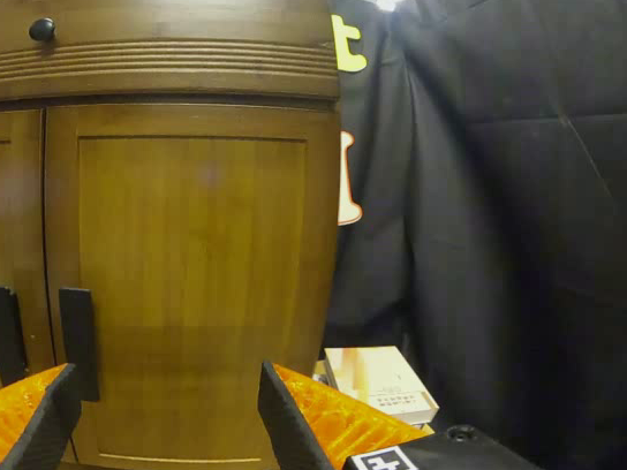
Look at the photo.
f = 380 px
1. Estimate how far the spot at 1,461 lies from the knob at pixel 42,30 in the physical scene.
My estimate is 35.5 cm.
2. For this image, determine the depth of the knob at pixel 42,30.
Roughly 21.0 cm from the viewpoint.
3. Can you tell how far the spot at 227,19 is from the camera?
That's 27.7 cm.
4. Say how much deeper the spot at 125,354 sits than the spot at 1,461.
The spot at 125,354 sits 26.1 cm further back.
